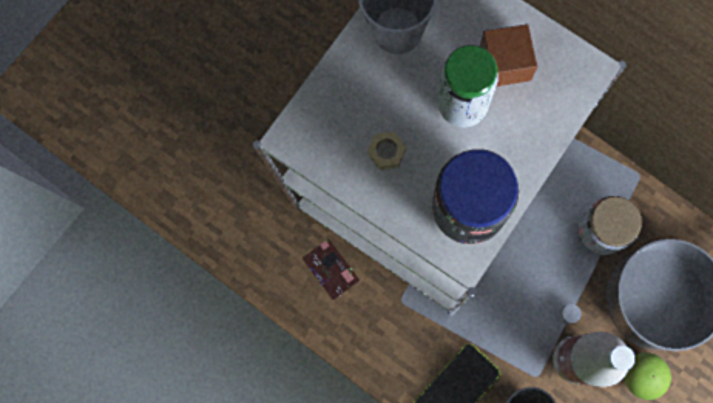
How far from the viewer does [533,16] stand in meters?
1.07

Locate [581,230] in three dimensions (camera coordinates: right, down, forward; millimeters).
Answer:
(363, 48, 1428)

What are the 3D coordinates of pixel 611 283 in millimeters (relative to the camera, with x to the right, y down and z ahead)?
(406, 131, 1401)

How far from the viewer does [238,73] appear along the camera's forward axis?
1528mm

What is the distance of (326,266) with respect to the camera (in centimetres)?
146.1

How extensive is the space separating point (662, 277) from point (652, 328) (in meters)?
0.09

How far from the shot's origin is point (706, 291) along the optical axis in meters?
1.41

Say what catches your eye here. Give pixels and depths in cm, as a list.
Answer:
- pot [681,291]: 142.4 cm
- jar [466,85]: 92.9 cm

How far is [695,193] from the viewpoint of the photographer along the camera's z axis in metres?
2.23

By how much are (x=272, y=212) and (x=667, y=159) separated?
44.93 inches

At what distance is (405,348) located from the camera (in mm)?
1433

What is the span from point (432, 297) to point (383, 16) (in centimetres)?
52.1

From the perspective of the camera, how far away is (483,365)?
1.41m

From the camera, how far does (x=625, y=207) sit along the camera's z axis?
1360 millimetres

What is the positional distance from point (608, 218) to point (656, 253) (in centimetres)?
14.2
